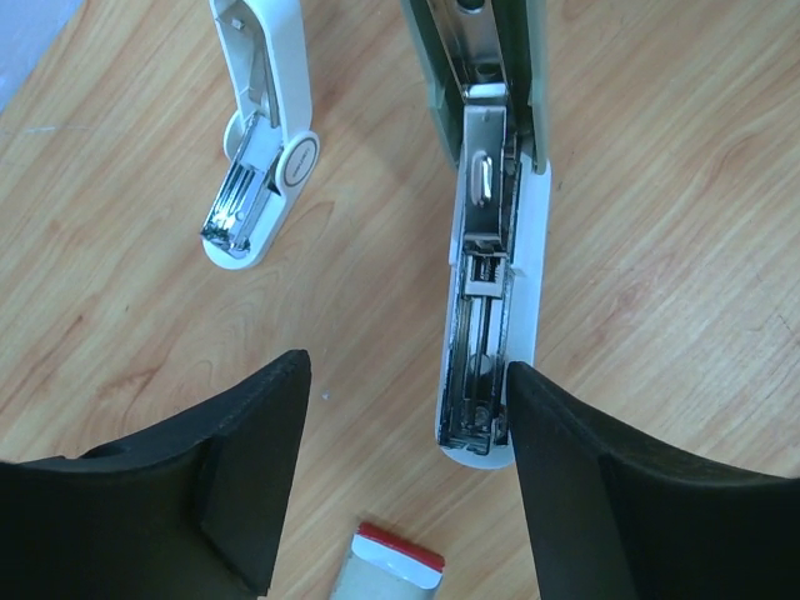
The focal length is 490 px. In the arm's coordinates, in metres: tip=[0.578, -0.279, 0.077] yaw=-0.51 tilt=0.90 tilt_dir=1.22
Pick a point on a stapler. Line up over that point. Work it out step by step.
Stapler: at (270, 144)
Spot straight below the gripper: (430, 352)
Gap right in the picture ≈ -0.058 m
Gap up in the picture ≈ 0.077 m
Picture right, in the arm's axes = (cos(yaw), sin(yaw)) = (cos(-0.51), sin(-0.51)) = (0.873, -0.488)
Picture up, in the arm's axes = (-sin(yaw), cos(yaw)) = (0.488, 0.873)
Move = gap right × picture right + gap up × picture up = -0.058 × (0.873, -0.488) + 0.077 × (0.488, 0.873) = (-0.013, 0.096) m
New position = tip + move = (0.578, -0.279) + (-0.013, 0.096) = (0.565, -0.183) m
Length of the move = √((-0.013)² + 0.096²) = 0.097 m
Lined up before the move (within 0.02 m)? 0.097 ≥ 0.02, so no
